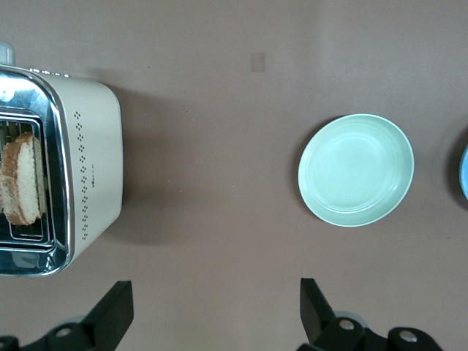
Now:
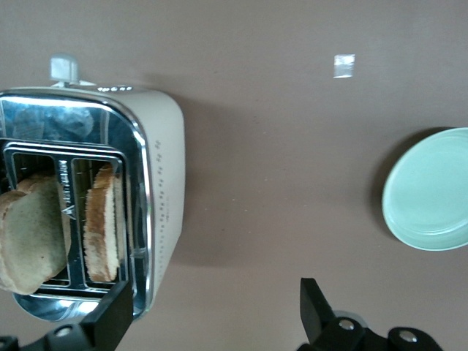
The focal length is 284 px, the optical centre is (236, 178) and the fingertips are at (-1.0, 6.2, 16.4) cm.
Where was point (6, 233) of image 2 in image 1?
out of view
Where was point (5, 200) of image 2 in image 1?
out of view
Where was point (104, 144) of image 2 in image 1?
[23, 108]
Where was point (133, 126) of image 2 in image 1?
[48, 95]
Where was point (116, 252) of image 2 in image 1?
[38, 204]
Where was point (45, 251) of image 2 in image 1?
out of view
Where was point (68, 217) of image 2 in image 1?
out of view
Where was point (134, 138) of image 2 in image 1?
[50, 105]
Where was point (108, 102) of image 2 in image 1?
[33, 77]
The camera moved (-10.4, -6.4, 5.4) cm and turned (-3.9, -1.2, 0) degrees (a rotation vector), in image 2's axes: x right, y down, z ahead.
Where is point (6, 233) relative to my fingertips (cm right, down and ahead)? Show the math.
Same point in image 1: out of view, so can't triangulate
Depth by eye ≈ 22.8 cm
Right of the camera ≈ -18.6 cm
Down from the camera ≈ 4.5 cm
Offset = (right, down, depth) − fingertips = (-18.6, 4.5, 22.8) − (-1.0, 6.2, 16.4) = (-17.6, -1.7, 6.4) cm
Would closing now pinch that exact spot? no
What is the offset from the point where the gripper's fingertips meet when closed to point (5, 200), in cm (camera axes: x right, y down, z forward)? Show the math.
Same point in image 1: out of view, so can't triangulate
Depth by eye ≈ 23.2 cm
Right of the camera ≈ -19.1 cm
Down from the camera ≈ 1.8 cm
Offset = (right, down, depth) − fingertips = (-19.1, 1.8, 23.2) − (-1.0, 6.2, 16.4) = (-18.1, -4.4, 6.8) cm
Would closing now pinch that exact spot? no
